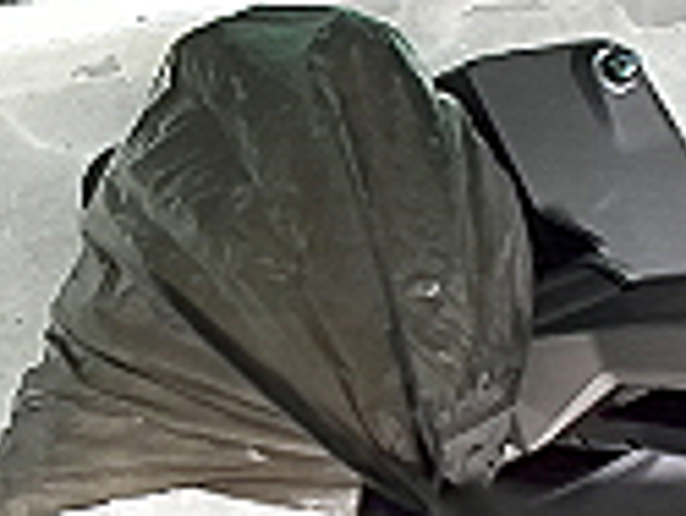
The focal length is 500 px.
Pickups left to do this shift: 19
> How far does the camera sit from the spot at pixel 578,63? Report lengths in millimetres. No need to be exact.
591
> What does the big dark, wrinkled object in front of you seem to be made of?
Thin, creased plastic
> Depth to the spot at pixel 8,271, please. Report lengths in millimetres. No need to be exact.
651
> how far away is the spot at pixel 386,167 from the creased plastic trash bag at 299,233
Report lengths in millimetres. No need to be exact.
46
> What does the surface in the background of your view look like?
It is a pale, whitish-grey surface with a few faint marks.
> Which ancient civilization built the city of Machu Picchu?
The Inca
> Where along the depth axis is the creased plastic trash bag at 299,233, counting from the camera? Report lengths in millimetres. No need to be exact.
165
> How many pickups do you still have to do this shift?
19 pickups
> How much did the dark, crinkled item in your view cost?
I can't tell its price from a photo.
